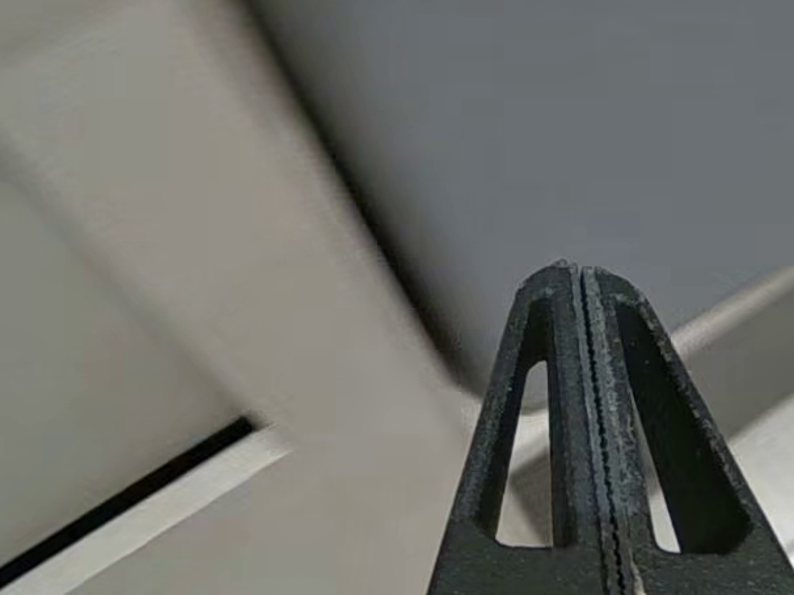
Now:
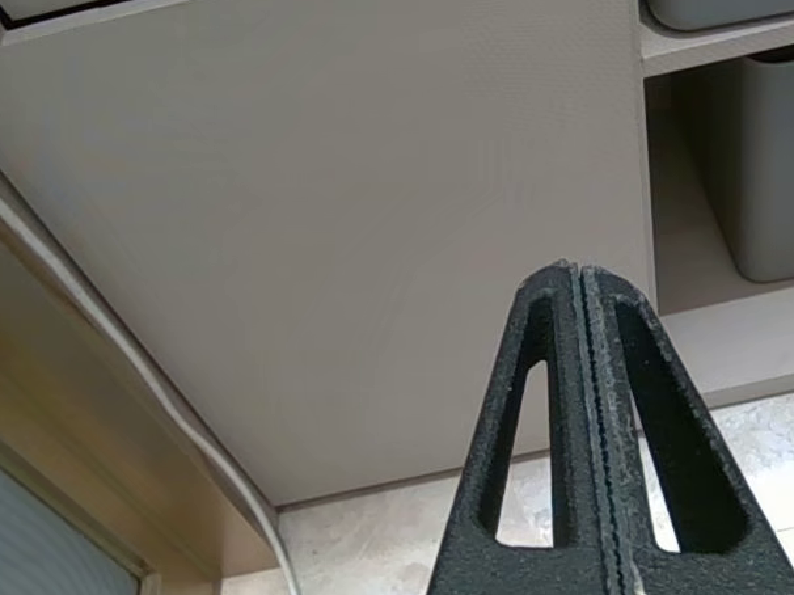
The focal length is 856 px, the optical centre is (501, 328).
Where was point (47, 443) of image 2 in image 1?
out of view
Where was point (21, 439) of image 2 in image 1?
out of view
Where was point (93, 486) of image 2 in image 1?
out of view
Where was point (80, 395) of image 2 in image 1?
out of view
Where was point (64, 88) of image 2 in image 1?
out of view
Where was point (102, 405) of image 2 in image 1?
out of view
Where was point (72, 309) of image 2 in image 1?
out of view
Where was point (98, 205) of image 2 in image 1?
out of view
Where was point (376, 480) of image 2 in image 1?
out of view
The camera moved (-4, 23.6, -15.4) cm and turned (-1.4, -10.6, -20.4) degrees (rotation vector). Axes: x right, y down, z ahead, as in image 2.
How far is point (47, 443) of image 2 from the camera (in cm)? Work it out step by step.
Same point in image 1: out of view, so can't triangulate
Depth by eye: about 65.7 cm
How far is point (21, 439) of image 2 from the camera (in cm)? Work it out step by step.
Same point in image 1: out of view, so can't triangulate
Depth by eye: about 63.2 cm
